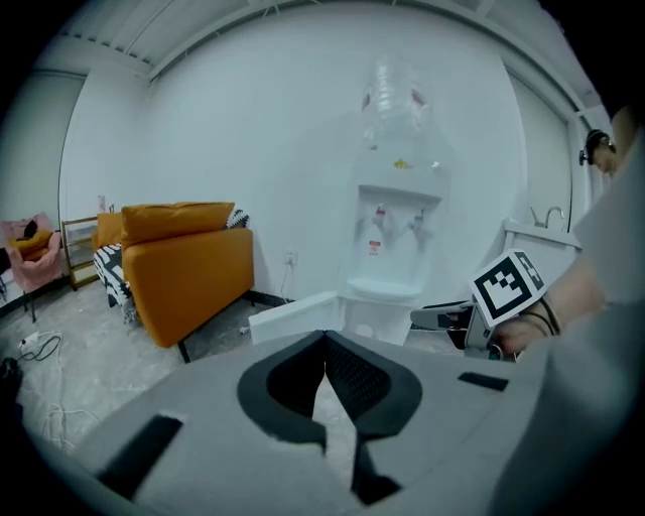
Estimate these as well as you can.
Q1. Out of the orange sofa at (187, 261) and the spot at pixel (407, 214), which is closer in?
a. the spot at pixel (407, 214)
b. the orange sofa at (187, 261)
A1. a. the spot at pixel (407, 214)

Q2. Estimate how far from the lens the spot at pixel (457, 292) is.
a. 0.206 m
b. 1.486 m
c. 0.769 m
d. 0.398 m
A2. c. 0.769 m

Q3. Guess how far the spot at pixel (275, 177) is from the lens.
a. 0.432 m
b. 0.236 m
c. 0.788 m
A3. c. 0.788 m

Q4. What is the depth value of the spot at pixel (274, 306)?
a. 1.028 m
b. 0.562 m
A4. a. 1.028 m

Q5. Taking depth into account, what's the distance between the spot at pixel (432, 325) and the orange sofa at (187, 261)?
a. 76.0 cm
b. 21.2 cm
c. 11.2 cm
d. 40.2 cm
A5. a. 76.0 cm

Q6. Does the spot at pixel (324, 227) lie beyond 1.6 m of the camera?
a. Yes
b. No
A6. b. No

